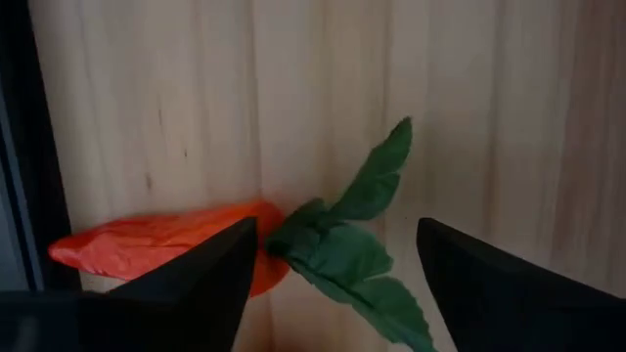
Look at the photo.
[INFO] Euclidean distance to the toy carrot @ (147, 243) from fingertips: 8 cm
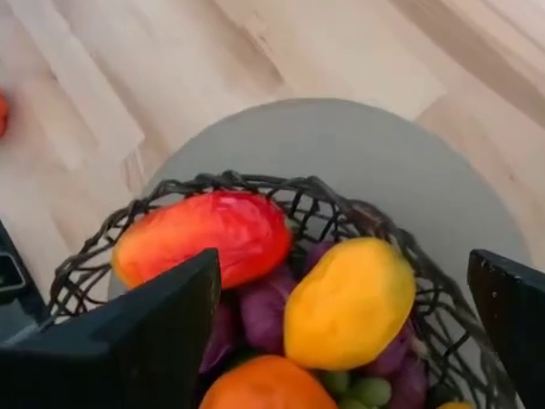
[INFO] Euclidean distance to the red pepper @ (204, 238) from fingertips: 12 cm
